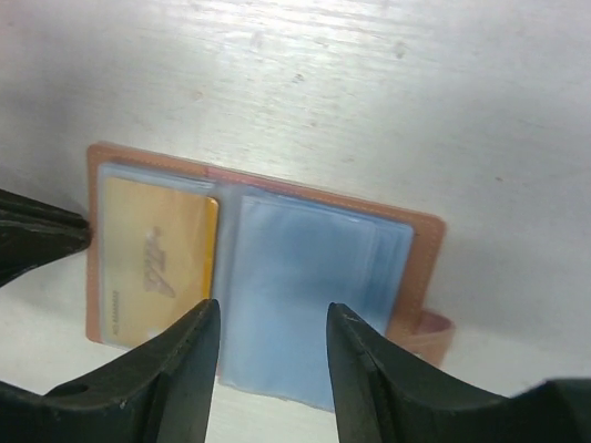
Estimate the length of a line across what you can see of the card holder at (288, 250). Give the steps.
Physical size ≈ 17.6 cm
Edge pixels: (91, 247), (453, 329)
Size in the image = √((453 − 91)² + (329 − 247)²) = 371 px
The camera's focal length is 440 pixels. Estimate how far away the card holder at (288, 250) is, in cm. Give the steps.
Distance = focal length × physical size / size in the image = 440 × 17.6 / 371 = 20.9 cm
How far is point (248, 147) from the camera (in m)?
0.181
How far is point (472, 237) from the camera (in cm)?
17.1
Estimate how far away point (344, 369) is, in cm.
11.2
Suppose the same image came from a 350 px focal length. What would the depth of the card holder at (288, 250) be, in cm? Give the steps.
Distance = focal length × physical size / size in the image = 350 × 17.6 / 371 = 16.6 cm
